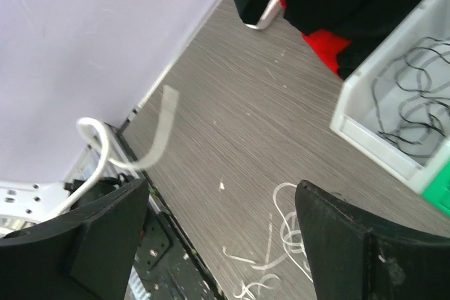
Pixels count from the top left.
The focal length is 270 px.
Do I correct left or right to get aligned with the white bin @ 433,20? Right
Along the gripper's pointing direction, would the white bin @ 433,20 lie beyond a 6 inches advance? Reply YES or NO. YES
